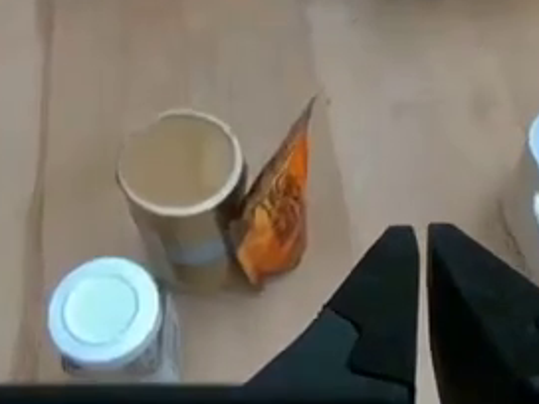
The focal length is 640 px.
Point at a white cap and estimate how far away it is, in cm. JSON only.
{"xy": [106, 298], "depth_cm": 26.8}
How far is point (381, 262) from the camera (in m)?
0.09
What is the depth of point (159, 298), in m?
0.28
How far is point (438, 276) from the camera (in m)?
0.09
